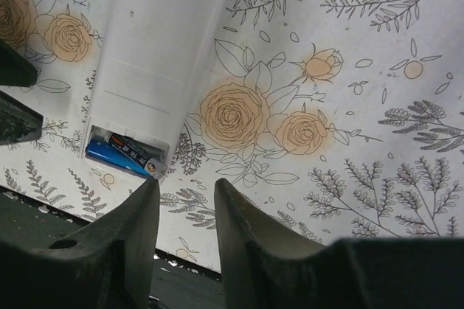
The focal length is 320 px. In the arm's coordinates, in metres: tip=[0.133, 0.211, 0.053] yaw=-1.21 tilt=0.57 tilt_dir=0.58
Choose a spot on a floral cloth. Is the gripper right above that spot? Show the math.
Floral cloth: at (342, 117)
Where the gripper would land: (198, 150)
Offset right in the picture ≈ 0.082 m
Offset up in the picture ≈ 0.022 m
Picture right, in the arm's axes = (cos(yaw), sin(yaw)) = (cos(-1.21), sin(-1.21)) = (0.353, -0.936)
Picture up, in the arm's axes = (-sin(yaw), cos(yaw)) = (0.936, 0.353)
Move = offset right * picture right + offset up * picture up = 0.082 * (0.353, -0.936) + 0.022 * (0.936, 0.353) = (0.050, -0.069) m
New position = tip + move = (0.133, 0.211) + (0.050, -0.069) = (0.183, 0.142) m
Length of the move = sqrt(0.050^2 + (-0.069)^2) = 0.085 m
Lined up (within 0.02 m)? 0.085 >= 0.02, so no
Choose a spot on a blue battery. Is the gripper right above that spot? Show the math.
Blue battery: at (99, 150)
Where the gripper would land: (198, 150)
Offset right in the picture ≈ -0.057 m
Offset up in the picture ≈ 0.003 m
Picture right, in the arm's axes = (cos(yaw), sin(yaw)) = (cos(-1.21), sin(-1.21)) = (0.353, -0.936)
Picture up, in the arm's axes = (-sin(yaw), cos(yaw)) = (0.936, 0.353)
Move = offset right * picture right + offset up * picture up = -0.057 * (0.353, -0.936) + 0.003 * (0.936, 0.353) = (-0.017, 0.054) m
New position = tip + move = (0.133, 0.211) + (-0.017, 0.054) = (0.116, 0.265) m
Length of the move = sqrt((-0.017)^2 + 0.054^2) = 0.057 m
Lined up (within 0.02 m)? 0.057 >= 0.02, so no
